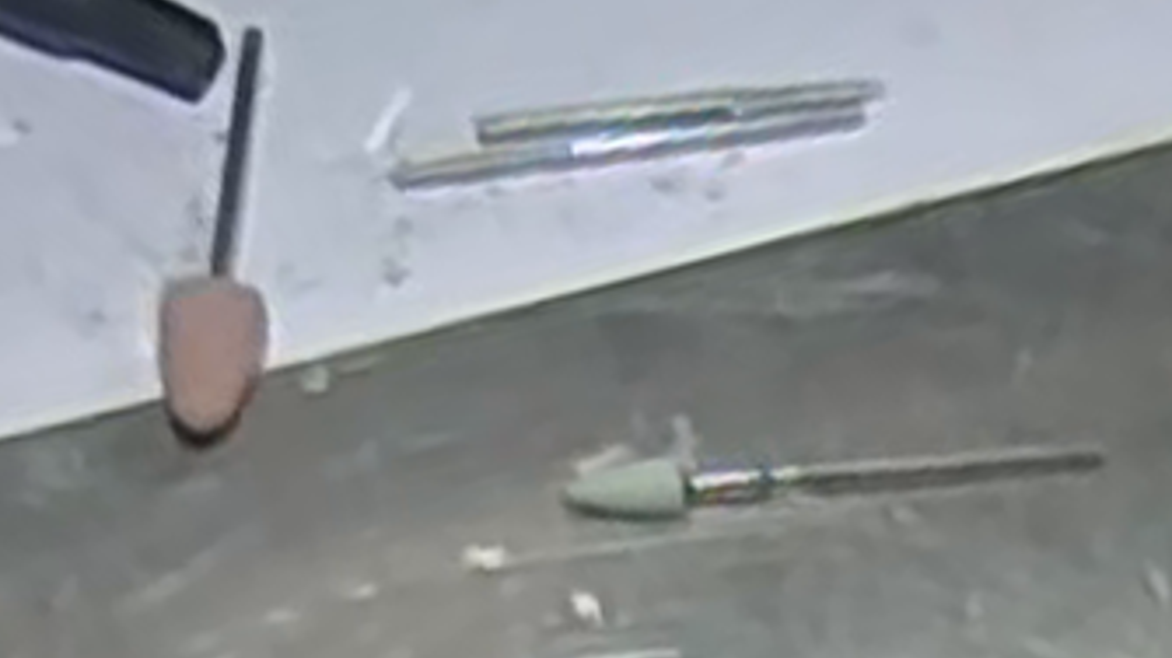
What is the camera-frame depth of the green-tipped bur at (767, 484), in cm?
24.3
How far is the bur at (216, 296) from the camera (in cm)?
25.6
